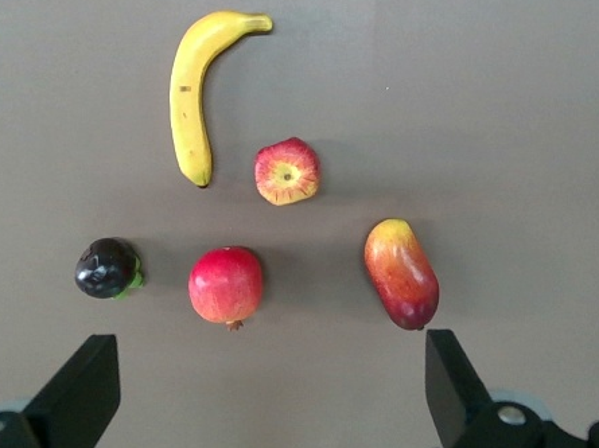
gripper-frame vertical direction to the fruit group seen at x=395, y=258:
down
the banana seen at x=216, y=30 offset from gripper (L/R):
8.2 centimetres left
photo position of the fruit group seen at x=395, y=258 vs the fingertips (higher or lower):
higher
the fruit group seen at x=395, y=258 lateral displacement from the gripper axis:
9.7 centimetres right
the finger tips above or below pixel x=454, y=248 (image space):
below
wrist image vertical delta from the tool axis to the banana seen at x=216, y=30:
14.7 centimetres up
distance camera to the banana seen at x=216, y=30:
51.8 centimetres
